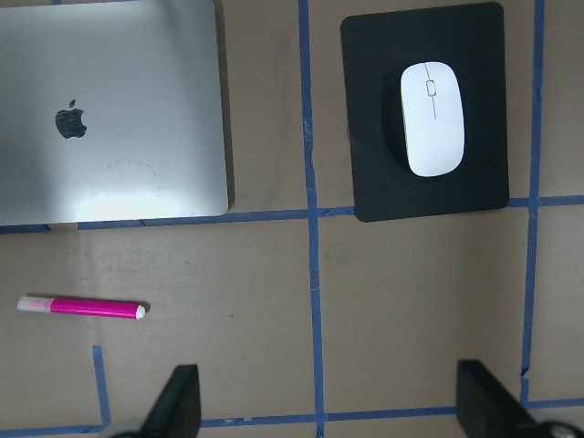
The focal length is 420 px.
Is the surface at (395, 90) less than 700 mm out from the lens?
Yes.
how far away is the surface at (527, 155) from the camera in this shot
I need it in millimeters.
~449 mm.
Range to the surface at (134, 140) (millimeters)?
~435 mm.
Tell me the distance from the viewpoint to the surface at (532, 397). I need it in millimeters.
~493 mm.
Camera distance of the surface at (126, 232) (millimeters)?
~454 mm.
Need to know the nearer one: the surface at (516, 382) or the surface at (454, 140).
The surface at (454, 140).
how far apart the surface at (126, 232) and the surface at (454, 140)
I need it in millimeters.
~355 mm.
